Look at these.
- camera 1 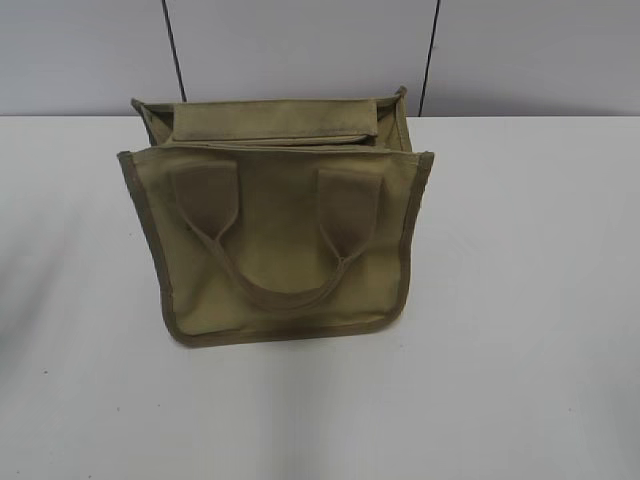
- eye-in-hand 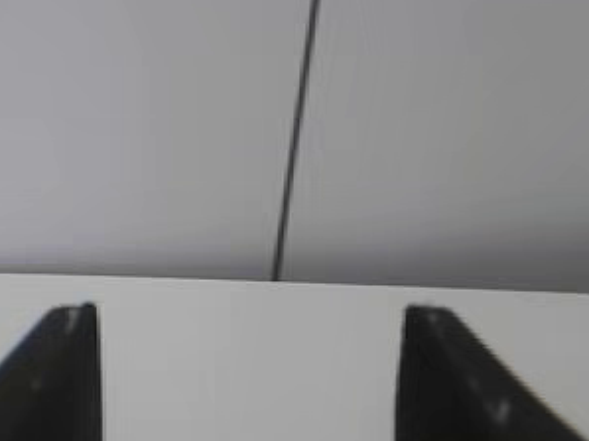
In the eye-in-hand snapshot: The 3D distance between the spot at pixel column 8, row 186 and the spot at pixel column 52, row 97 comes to 6.7 centimeters.
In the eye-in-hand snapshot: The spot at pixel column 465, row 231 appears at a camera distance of 64.9 centimeters.
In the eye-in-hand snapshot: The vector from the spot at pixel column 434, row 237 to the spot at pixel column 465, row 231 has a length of 2.1 centimeters.
